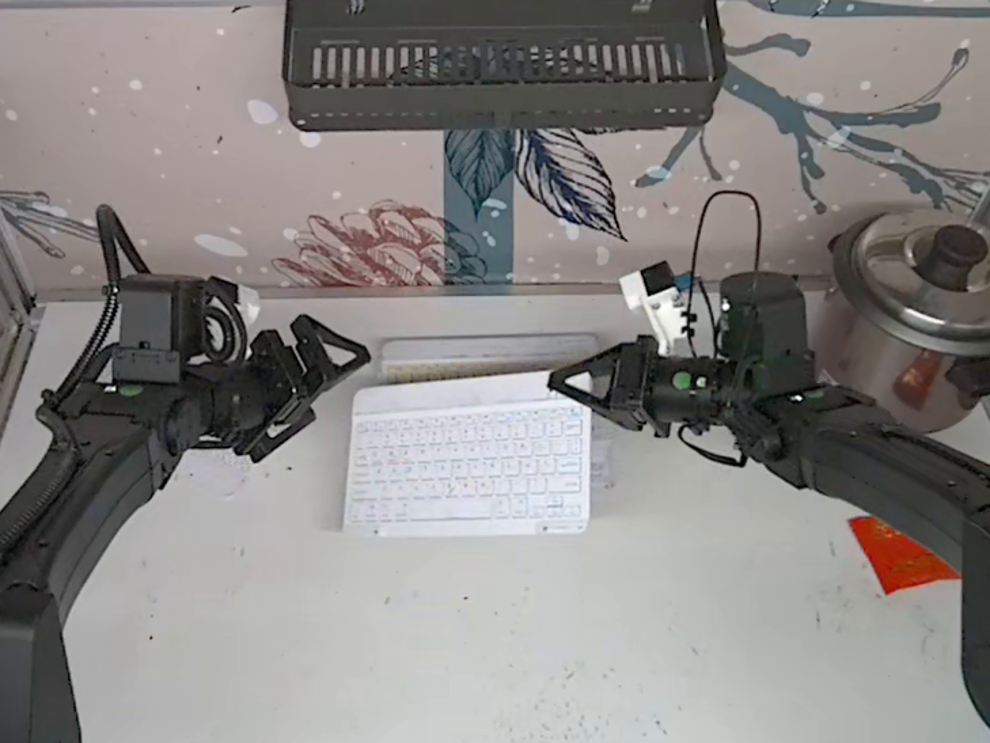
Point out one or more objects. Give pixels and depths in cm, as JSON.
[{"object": "black hanging wire basket", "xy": [546, 52], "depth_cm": 107.8}]
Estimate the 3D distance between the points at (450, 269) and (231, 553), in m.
0.462
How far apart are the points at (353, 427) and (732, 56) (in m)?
0.558
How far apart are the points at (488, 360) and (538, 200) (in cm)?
22.4
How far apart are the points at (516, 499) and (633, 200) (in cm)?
46.9
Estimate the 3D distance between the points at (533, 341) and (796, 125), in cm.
38.1
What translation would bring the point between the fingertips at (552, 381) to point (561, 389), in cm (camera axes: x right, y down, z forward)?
0.7, 0.7, -1.5
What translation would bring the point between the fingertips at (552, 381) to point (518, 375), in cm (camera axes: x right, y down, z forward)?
-3.1, -0.5, 0.2
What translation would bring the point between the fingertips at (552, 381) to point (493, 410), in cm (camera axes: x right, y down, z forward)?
-5.3, 2.8, 0.9
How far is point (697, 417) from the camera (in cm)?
82.1
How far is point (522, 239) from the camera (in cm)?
123.2
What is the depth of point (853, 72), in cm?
105.5
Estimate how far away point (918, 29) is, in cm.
101.9
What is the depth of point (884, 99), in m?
1.079
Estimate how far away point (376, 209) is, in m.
1.195
